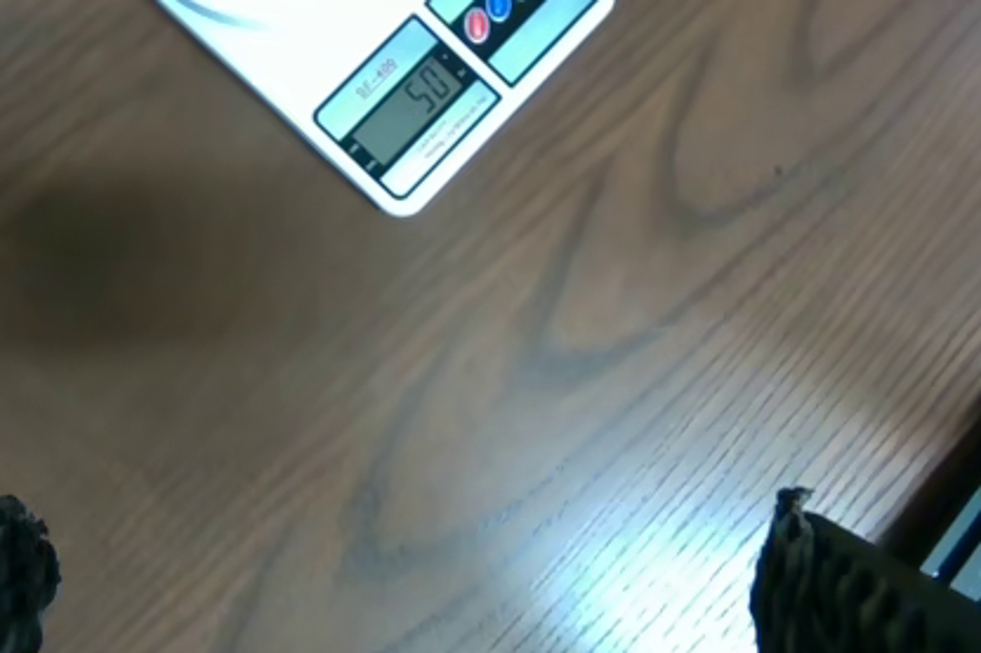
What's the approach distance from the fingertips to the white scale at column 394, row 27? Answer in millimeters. About 288 mm
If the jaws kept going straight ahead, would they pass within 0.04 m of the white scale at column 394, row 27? Yes
